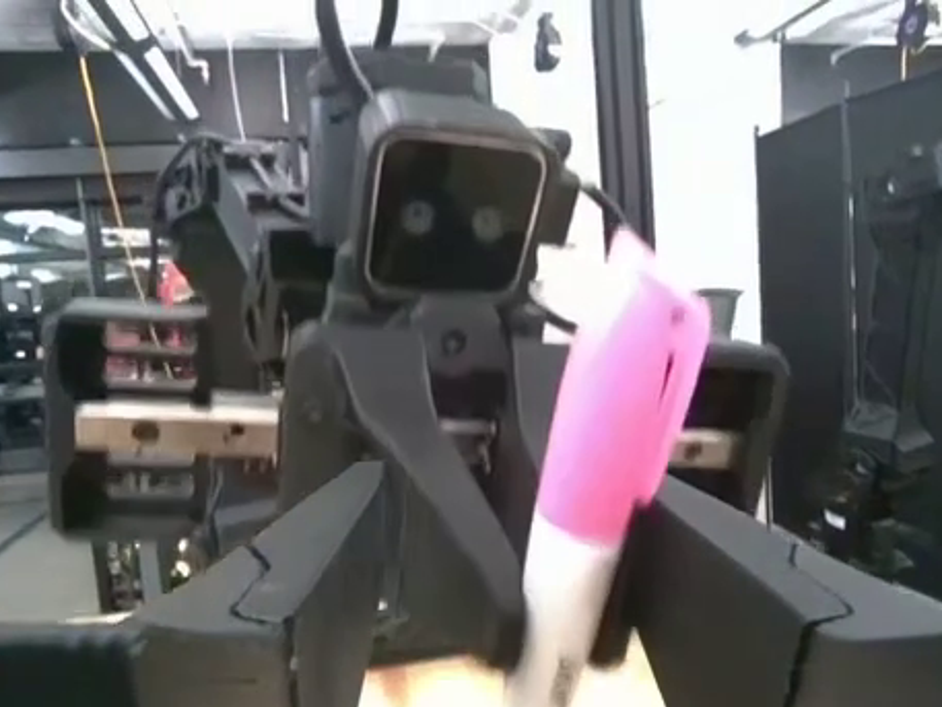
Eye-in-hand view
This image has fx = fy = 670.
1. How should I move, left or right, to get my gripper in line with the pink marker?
right
